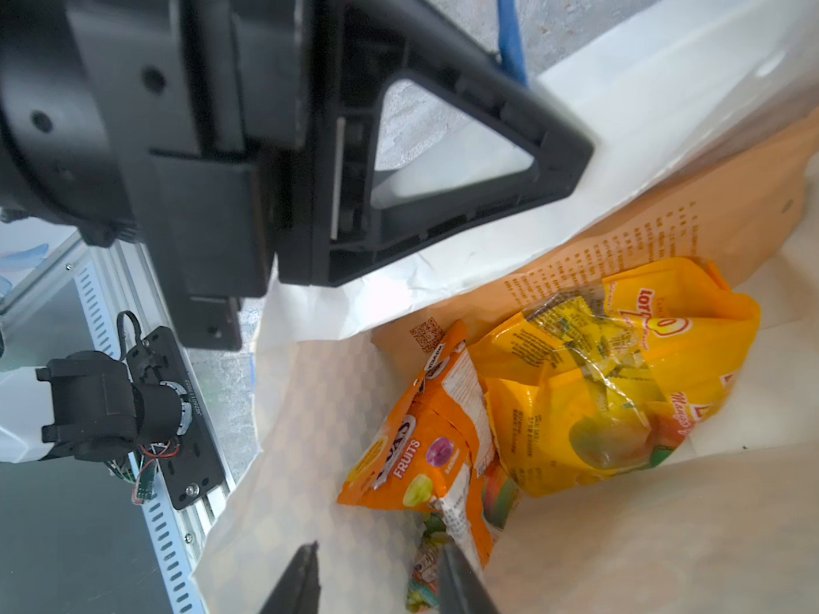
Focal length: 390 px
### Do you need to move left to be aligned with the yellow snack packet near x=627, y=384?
nope

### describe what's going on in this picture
a black gripper is held over an open paper bag with a few colorful crinkly packets inside, and some robot hardware is off to the left.

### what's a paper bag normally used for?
it's used for holding and carrying things like groceries or snacks.

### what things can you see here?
snack packets, paper bag, black gripper, robot arm part

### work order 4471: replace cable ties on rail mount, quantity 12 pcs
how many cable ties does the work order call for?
12 pcs

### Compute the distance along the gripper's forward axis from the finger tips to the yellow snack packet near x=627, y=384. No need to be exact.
The forward offset of the yellow snack packet near x=627, y=384 from the gripper's fingertips along the gripper's pointing direction is 14 cm.

